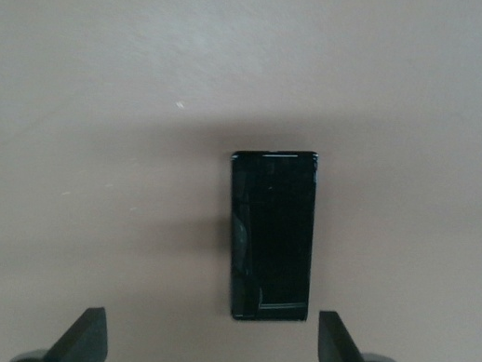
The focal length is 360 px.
Is the gripper going to be short of the slim black phone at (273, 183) even after moving 210 millimeters in the direction it points?
A: No
B: Yes
Answer:
A
which way to nudge the arm for the slim black phone, left or right
A: left
B: right
Answer:
B
Up or down, and how much, to bring the fingers in line with the slim black phone in the wrist camera picture?
A: 48 millimeters down
B: 48 millimeters up
Answer:
B
